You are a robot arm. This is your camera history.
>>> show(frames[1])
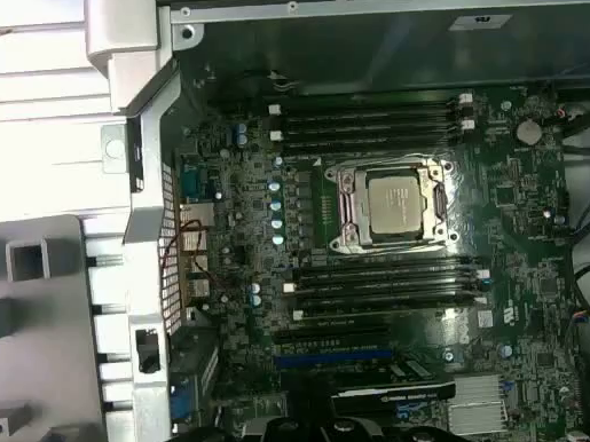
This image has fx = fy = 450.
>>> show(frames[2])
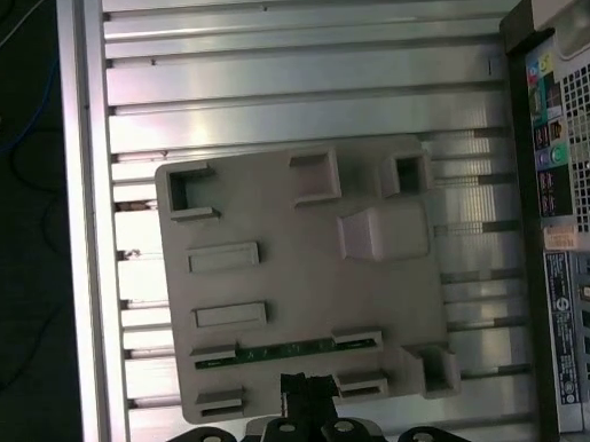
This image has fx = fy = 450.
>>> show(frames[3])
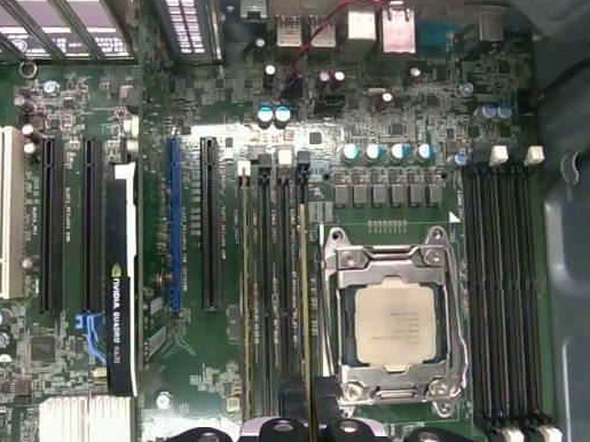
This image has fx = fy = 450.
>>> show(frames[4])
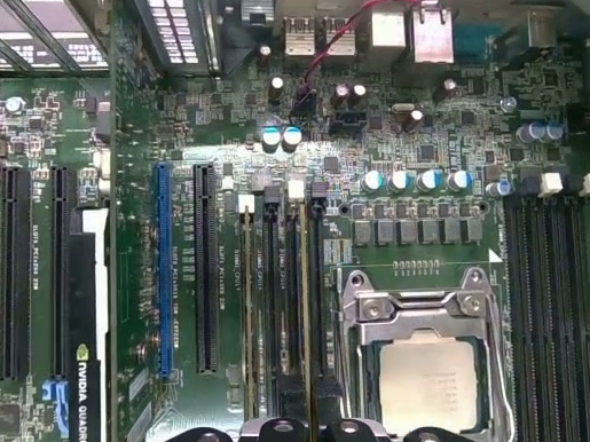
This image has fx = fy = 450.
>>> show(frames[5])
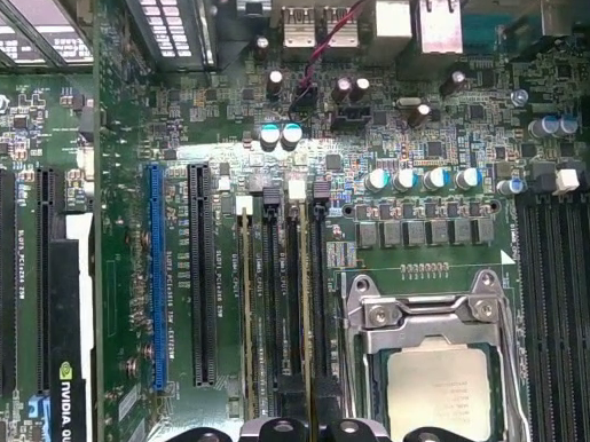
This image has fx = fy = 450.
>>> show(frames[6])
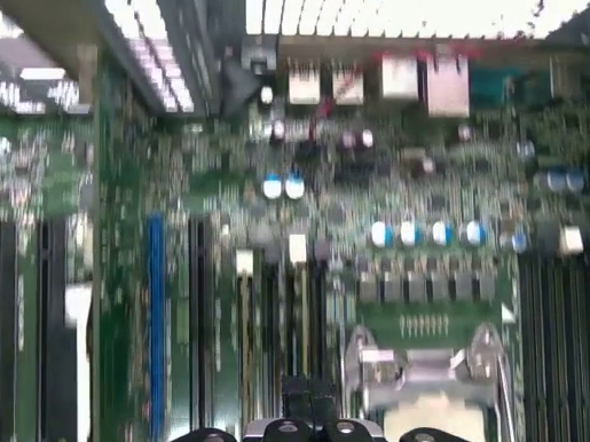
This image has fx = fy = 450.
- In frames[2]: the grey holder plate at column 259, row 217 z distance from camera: 14.2 inches.
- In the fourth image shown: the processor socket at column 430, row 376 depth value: 7.9 inches.
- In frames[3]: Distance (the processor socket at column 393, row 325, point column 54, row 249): 7.0 inches.
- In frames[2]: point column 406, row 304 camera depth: 14.4 inches.
